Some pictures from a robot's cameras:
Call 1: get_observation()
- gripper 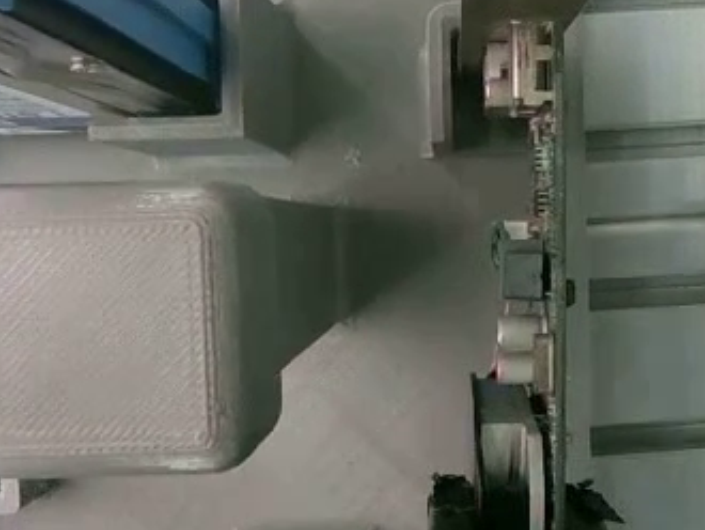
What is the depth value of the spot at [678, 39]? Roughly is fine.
21 cm

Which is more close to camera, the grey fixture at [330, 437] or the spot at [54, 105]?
the spot at [54, 105]

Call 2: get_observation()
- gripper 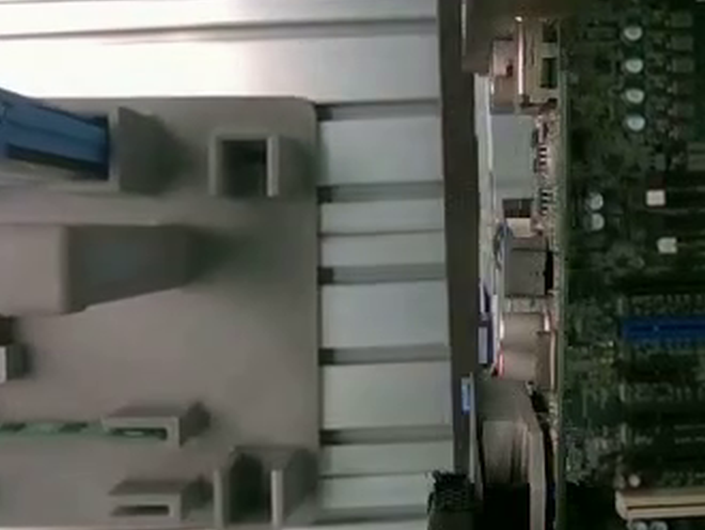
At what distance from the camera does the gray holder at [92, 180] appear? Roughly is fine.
39 cm

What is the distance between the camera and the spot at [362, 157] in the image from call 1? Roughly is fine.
22 cm

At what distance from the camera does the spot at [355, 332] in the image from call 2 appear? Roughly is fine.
42 cm

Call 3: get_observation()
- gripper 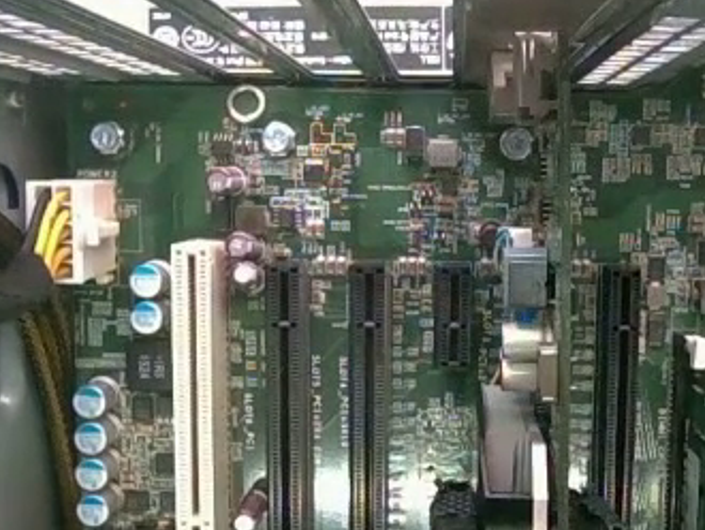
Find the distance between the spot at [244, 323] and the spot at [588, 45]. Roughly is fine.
11 cm

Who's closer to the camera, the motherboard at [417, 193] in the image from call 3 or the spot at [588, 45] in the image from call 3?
the spot at [588, 45] in the image from call 3

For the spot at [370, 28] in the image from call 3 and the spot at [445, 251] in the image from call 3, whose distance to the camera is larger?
the spot at [445, 251] in the image from call 3

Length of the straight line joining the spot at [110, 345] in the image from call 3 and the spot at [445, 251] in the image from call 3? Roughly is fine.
9 cm

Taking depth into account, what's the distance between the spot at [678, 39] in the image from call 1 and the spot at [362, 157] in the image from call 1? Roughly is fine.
9 cm

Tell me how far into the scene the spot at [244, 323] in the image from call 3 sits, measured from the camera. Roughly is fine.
22 cm

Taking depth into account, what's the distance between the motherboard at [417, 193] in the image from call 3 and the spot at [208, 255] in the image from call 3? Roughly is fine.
5 cm

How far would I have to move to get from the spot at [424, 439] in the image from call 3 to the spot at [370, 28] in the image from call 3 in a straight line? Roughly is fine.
11 cm

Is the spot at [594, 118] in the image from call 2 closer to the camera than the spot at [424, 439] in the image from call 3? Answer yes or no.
no

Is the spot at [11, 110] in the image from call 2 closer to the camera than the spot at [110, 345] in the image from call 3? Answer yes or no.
no

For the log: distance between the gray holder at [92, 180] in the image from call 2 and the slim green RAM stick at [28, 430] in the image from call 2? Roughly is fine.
12 cm

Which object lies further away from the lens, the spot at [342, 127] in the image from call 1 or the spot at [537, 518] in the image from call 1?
the spot at [342, 127] in the image from call 1

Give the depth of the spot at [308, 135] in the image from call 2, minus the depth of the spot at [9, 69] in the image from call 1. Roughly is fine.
28 cm

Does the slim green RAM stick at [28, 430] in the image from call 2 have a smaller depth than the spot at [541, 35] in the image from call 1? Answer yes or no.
no

